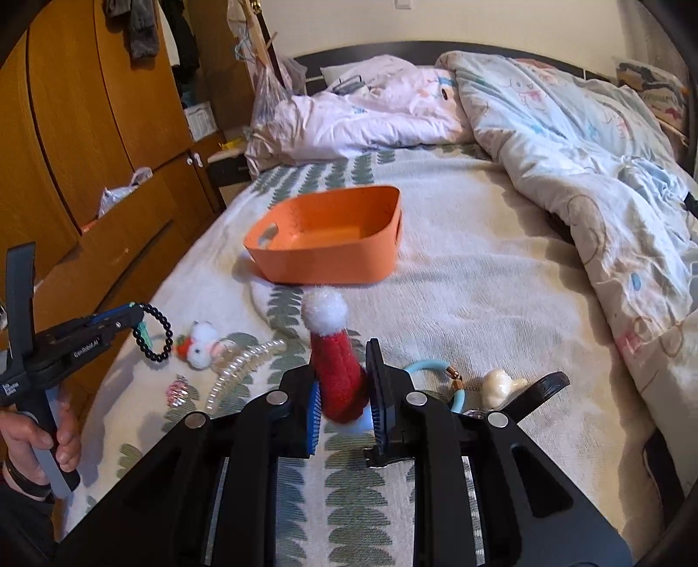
(1) Which one is more in the foreground, the surface at (391, 432) or the surface at (140, 375)?
Solution: The surface at (391, 432).
(2) If you measured straight from the surface at (443, 62) to the surface at (302, 391) with a ruler, what would you get? (in centimetres)
Solution: 118.2 centimetres.
(3) Tell me the distance from the viewpoint to the surface at (302, 391). (in centimetres)
Solution: 8.5 centimetres.
(4) What's the distance to the surface at (443, 62) from the camera position? (in centimetres)
Solution: 74.9 centimetres.
(5) Is it the case that the surface at (270, 222) is closer to the camera than the surface at (518, 476)? Return a boolean.
Solution: False
